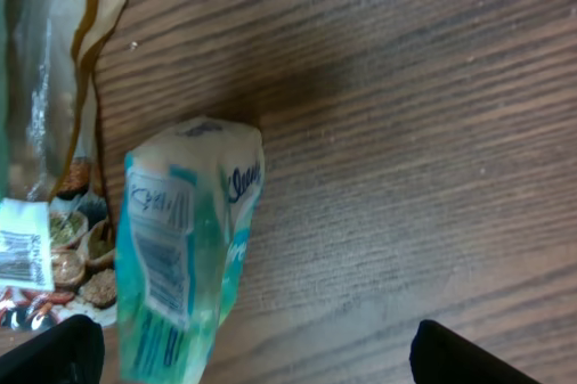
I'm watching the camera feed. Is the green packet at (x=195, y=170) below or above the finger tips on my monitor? above
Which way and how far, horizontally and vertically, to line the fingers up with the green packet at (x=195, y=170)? left by 0.011 meters, up by 0.044 meters
